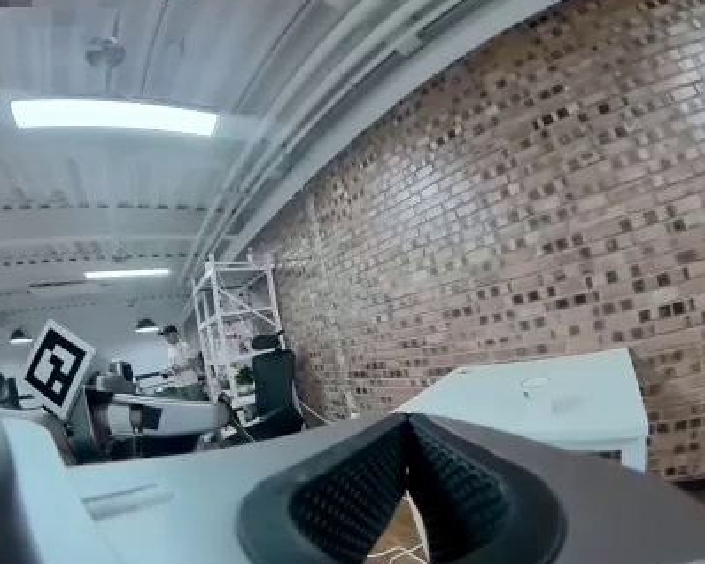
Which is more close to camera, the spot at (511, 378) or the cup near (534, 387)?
the cup near (534, 387)
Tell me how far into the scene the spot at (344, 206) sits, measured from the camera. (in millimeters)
1884 mm
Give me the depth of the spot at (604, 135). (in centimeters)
67.7 cm
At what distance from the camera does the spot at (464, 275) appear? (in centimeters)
121.7 cm
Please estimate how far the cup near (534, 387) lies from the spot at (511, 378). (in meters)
0.382 m
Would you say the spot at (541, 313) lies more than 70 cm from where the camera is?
yep
